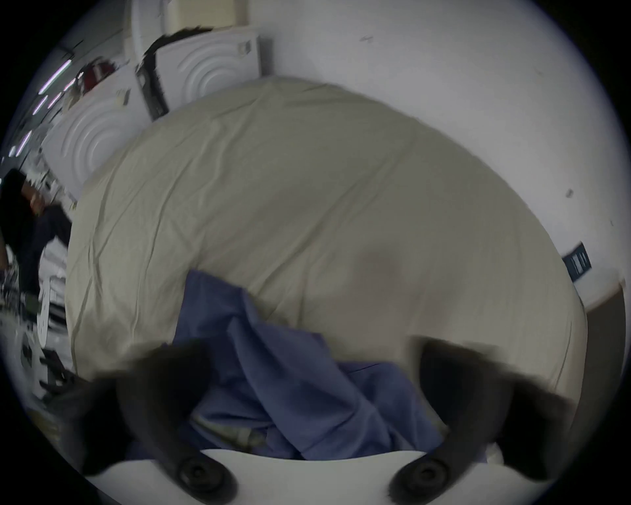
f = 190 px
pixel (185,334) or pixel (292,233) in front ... pixel (185,334)
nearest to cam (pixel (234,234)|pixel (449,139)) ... pixel (234,234)
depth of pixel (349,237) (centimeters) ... 20.3
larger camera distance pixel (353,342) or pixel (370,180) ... pixel (370,180)
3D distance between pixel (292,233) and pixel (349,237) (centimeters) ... 6.3
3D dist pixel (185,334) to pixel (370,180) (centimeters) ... 29.8
